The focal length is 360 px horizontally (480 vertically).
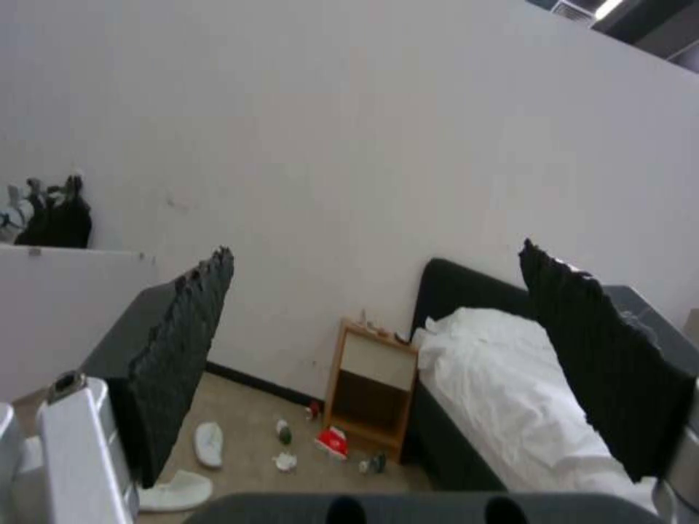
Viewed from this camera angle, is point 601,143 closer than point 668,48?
Yes

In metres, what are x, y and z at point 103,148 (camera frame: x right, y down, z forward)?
(-1.390, -0.476, 1.978)

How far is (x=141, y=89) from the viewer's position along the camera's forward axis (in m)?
1.975

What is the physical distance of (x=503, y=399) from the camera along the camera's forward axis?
3.354ft

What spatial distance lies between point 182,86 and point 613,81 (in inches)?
99.52

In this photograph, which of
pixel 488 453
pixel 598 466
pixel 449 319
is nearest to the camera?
pixel 598 466

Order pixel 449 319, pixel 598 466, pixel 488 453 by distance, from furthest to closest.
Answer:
pixel 449 319 > pixel 488 453 > pixel 598 466

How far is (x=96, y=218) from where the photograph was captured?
1978 mm

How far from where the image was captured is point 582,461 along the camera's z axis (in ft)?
2.309

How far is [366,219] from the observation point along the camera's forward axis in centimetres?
209.1

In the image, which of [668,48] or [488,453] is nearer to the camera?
[488,453]

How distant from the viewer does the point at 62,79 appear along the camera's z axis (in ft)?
6.362

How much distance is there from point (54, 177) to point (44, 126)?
21.0cm

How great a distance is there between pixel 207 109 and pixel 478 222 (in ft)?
5.450

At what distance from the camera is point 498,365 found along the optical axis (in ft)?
3.813

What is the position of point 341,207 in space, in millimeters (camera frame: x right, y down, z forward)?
(-50, -238, 2082)

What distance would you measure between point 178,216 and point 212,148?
1.168 ft

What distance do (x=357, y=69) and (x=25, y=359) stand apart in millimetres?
1781

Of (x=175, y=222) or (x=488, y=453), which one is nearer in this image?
(x=488, y=453)

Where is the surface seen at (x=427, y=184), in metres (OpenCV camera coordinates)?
(0.459, -0.341, 2.105)

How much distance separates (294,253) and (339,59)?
2.883 ft

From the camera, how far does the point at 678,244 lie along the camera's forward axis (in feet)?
7.238

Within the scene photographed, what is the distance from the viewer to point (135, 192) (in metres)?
1.998
